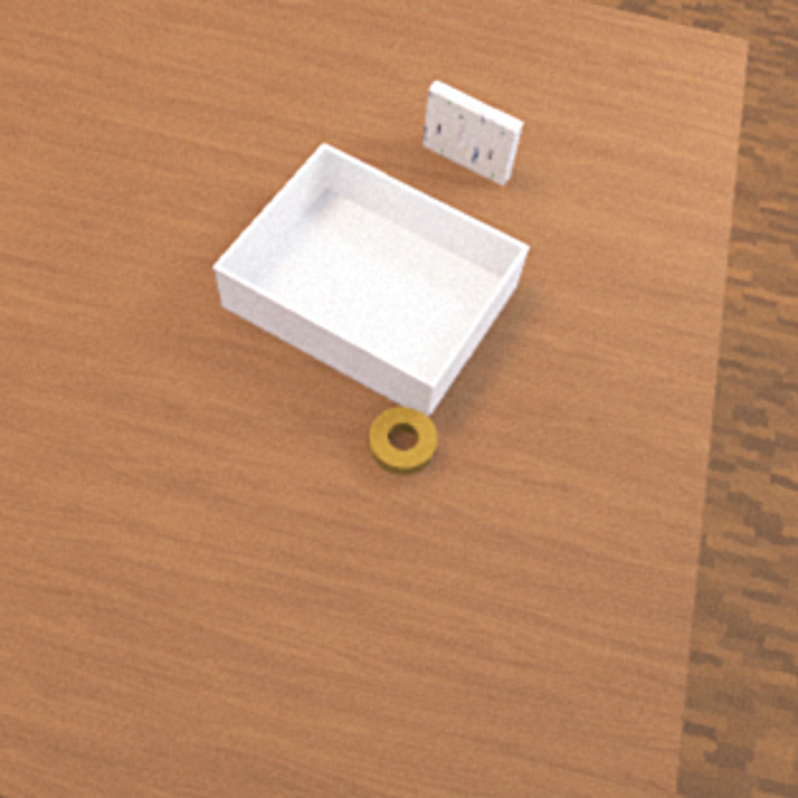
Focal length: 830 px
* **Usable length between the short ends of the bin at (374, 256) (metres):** 0.26 m
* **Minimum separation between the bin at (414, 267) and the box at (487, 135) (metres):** 0.13 m
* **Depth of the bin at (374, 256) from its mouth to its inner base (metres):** 0.06 m
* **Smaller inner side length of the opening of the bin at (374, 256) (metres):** 0.20 m
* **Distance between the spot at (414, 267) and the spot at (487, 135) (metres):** 0.18 m
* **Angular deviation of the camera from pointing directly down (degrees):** 30°
